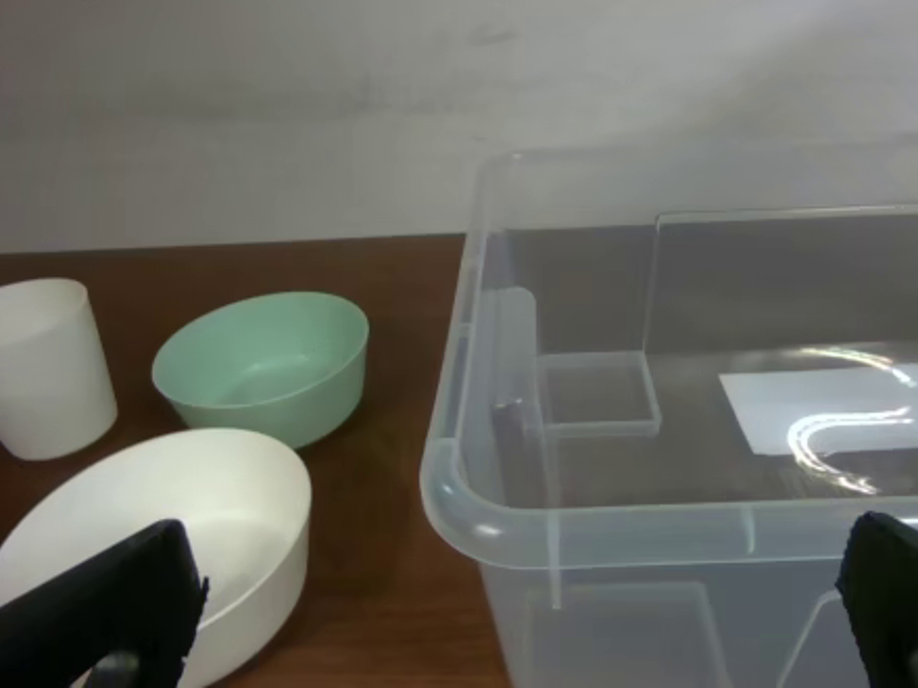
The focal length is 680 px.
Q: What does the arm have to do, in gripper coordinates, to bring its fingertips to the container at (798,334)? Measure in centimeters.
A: Using the gripper's own axes, the move from the fingertips to the container at (798,334) is 17 centimeters to the right, 12 centimeters down and 30 centimeters forward.
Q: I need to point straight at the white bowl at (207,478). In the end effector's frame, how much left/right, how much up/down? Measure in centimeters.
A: Move 15 centimeters to the left and 14 centimeters down.
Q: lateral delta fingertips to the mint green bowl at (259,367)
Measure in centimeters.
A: Should be 17 centimeters to the left.
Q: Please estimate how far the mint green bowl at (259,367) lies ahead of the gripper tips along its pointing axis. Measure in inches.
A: Approx. 12 inches.
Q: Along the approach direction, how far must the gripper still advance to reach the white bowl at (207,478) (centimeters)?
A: Close to 18 centimeters.
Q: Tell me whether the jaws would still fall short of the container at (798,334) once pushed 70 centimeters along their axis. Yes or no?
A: no
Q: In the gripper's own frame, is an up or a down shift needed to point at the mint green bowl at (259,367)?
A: Move down.
